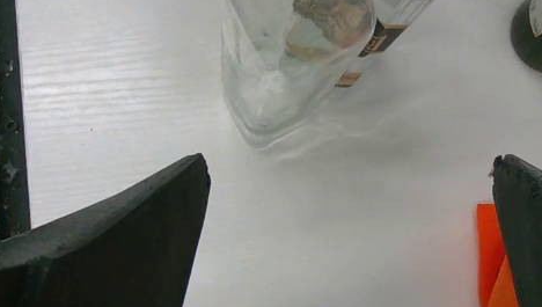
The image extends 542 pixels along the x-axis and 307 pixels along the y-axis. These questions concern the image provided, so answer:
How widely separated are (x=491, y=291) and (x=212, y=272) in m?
0.204

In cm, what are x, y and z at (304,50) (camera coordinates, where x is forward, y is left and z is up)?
(19.6, -1.3, 4.1)

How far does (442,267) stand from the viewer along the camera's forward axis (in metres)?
0.376

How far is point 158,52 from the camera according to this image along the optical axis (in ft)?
1.255

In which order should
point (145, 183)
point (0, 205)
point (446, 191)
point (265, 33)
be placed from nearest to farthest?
point (145, 183), point (265, 33), point (0, 205), point (446, 191)

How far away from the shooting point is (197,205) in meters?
0.146

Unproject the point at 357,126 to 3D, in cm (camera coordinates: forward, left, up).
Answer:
(38.6, -6.8, 2.1)

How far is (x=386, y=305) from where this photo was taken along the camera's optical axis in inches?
14.50

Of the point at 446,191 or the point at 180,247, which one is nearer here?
the point at 180,247

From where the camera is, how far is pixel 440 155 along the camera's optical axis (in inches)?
15.30

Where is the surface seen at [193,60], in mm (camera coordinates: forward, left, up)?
(383, 56, 70)

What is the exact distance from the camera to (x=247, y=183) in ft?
1.225

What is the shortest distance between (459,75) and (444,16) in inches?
2.12

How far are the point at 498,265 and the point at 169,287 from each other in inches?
12.15

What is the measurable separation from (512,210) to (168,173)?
3.49 inches

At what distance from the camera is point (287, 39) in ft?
0.632

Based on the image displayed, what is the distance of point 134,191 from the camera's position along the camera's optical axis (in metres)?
0.118

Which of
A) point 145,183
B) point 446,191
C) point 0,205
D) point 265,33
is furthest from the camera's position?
point 446,191

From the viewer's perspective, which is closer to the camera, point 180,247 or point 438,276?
point 180,247

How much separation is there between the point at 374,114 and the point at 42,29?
0.818 ft

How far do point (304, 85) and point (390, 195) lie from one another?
6.90 inches

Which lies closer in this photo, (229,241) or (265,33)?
(265,33)

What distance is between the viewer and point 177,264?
13.2cm
